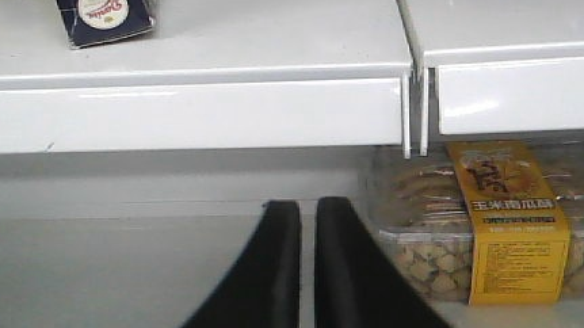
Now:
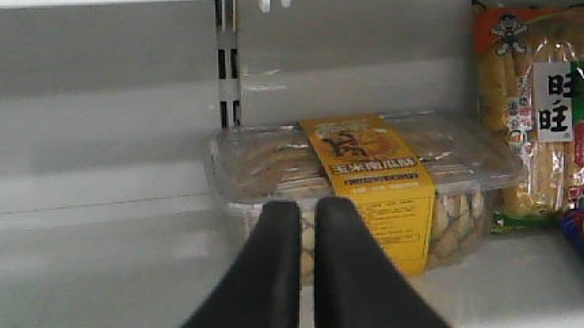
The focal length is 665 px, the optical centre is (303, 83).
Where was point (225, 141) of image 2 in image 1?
[379, 160]
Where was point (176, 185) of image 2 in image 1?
[334, 189]
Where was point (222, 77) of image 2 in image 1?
hidden
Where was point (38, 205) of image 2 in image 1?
[220, 196]
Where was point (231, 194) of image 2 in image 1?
[379, 219]
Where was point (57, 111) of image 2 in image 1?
hidden
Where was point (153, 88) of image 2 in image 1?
hidden
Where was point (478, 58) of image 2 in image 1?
out of view
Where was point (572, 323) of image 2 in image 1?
out of view
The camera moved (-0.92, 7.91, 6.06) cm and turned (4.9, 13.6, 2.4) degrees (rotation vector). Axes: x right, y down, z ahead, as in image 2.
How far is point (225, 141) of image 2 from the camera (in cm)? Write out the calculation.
Match in image 1: (379, 160)
Lens distortion: small
Corrected for the turn = (379, 160) rotated by (-4.9, -13.6, -2.4) degrees = (225, 219)
Shift in y = 219 - 141 = 78 px
Pixels from centre = 219 - 83 = 136 px
Depth = (focal length * move down - pixels from centre * move ahead) / shift = (665 * 7.91 - 136 * 6.06) / 78 = (5260.15 - 824.16) / 78 = 4435.99 / 78 = 56.9 cm
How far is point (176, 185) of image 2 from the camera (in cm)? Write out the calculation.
Match in image 1: (334, 189)
Lens distortion: small
Corrected for the turn = (334, 189) rotated by (-4.9, -13.6, -2.4) degrees = (180, 253)
Shift in y = 253 - 185 = 68 px
Pixels from centre = 253 - 83 = 170 px
Depth = (focal length * move down - pixels from centre * move ahead) / shift = (665 * 7.91 - 170 * 6.06) / 68 = (5260.15 - 1030.2) / 68 = 4229.95 / 68 = 62.2 cm
